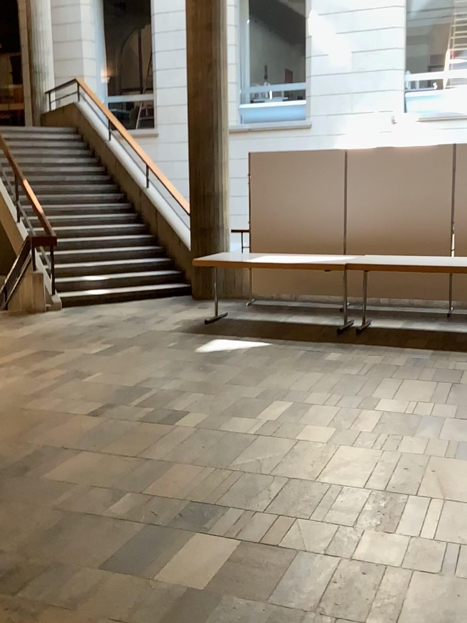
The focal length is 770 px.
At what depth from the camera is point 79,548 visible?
3318 millimetres

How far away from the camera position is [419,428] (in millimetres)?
4758

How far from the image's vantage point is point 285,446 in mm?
4529

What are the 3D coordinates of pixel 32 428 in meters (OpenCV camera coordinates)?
(-1.28, 0.75, 4.90)

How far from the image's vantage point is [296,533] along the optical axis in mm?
3449

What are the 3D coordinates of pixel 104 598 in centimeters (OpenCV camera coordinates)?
(-48, 107, 291)

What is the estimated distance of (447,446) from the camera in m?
4.46

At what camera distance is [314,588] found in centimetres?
299

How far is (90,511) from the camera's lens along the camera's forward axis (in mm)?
3684

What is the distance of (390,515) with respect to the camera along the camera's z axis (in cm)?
361

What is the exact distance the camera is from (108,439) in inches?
185
